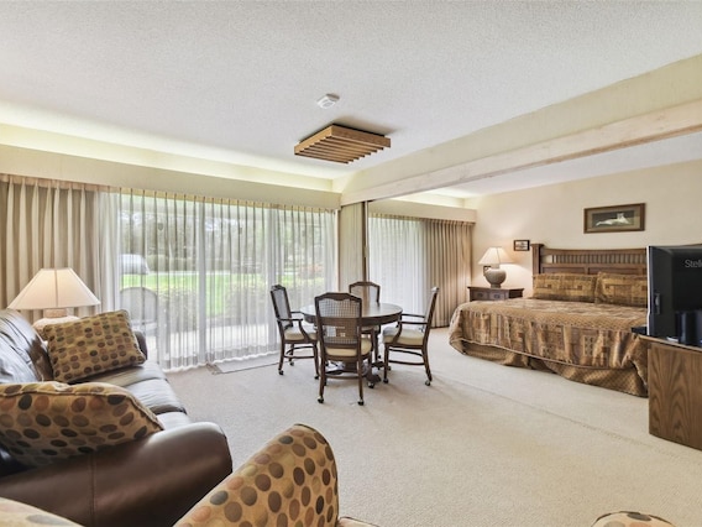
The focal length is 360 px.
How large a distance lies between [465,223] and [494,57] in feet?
16.6

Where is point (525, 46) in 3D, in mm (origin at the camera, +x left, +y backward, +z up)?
(-1052, -2229, 1313)

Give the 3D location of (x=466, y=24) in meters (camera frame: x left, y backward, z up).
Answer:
(-0.63, -2.00, 1.31)

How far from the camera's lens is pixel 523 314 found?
4.33m

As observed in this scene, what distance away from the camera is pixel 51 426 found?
1.04 m

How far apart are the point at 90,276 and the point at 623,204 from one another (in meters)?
6.86

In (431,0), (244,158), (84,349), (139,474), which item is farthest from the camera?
(244,158)

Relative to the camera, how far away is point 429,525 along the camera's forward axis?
68.7 inches

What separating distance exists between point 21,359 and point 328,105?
2630 mm

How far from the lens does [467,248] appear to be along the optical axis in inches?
287

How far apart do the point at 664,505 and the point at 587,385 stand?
77.6 inches

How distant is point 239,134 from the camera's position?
3.62 meters

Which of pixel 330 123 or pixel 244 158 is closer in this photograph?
pixel 330 123

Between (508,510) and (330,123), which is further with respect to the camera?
(330,123)

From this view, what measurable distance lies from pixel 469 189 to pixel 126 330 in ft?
18.9

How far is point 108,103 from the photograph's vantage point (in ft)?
9.28

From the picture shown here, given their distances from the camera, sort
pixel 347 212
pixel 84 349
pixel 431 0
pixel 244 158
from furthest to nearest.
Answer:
1. pixel 347 212
2. pixel 244 158
3. pixel 84 349
4. pixel 431 0

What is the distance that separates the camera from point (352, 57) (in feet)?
7.48

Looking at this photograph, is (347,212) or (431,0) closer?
(431,0)

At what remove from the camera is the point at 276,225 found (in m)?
4.95

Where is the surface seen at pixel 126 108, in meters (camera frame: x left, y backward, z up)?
(1.89, -2.93, 1.31)

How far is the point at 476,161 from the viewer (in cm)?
360

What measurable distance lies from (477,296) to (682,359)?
4.12m
